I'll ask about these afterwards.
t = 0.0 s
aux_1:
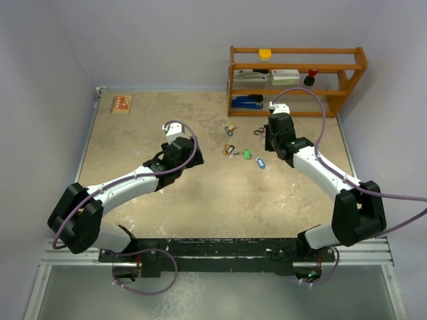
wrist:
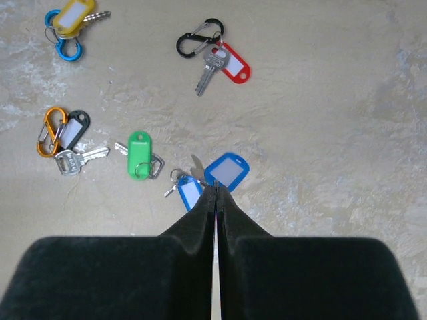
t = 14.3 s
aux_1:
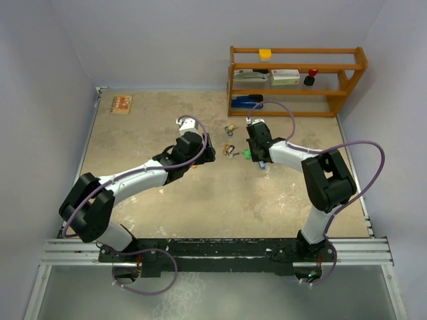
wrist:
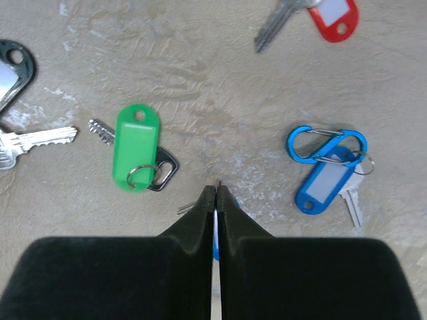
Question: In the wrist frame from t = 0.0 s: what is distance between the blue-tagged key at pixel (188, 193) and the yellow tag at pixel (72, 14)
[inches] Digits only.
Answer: 8

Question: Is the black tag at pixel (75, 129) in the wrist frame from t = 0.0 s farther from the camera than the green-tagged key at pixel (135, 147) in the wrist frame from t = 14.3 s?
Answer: Yes

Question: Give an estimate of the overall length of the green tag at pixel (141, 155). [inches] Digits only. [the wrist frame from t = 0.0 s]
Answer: 2

